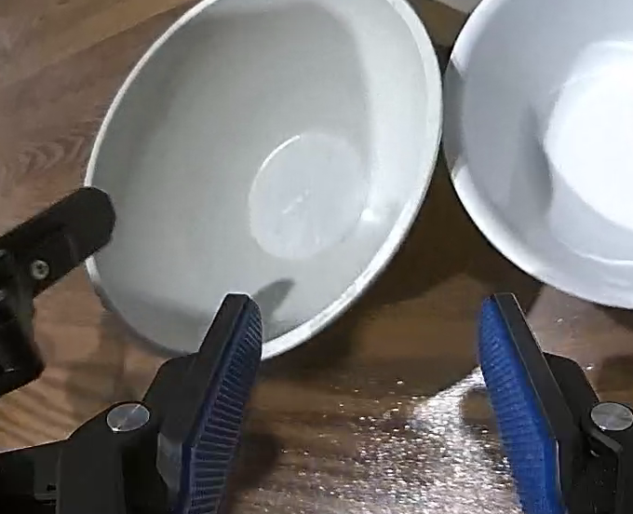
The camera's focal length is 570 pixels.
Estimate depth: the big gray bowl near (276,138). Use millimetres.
Looks like 230mm.
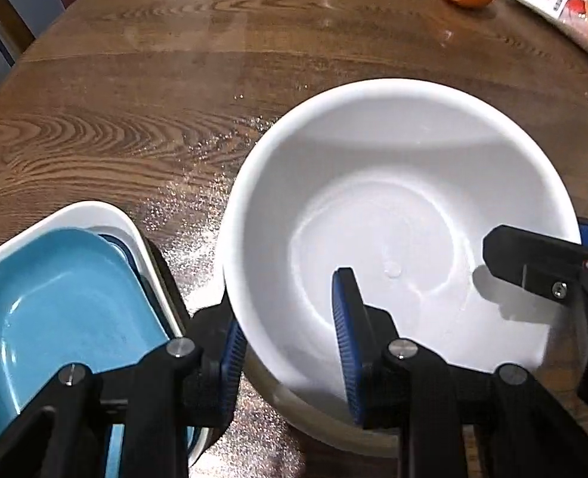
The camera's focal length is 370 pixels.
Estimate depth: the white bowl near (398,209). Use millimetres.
Looks like 148mm.
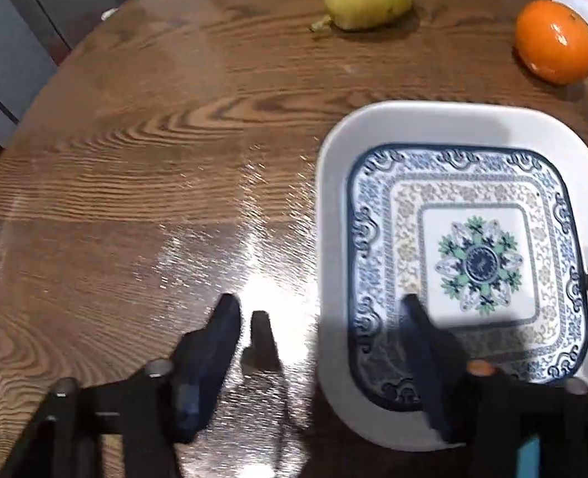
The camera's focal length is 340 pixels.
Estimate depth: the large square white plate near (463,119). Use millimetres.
Looks like 146mm.
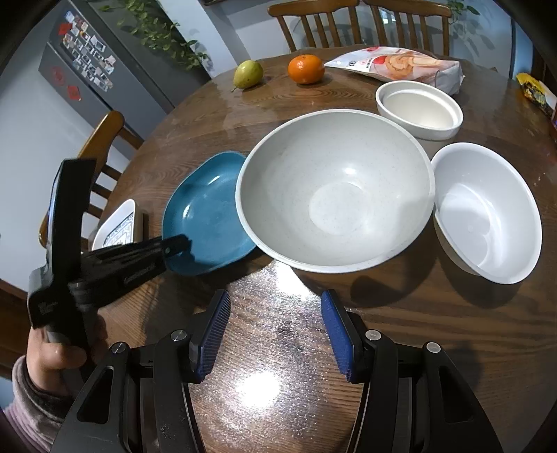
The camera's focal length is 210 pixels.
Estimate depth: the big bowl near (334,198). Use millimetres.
Looks like 183mm.
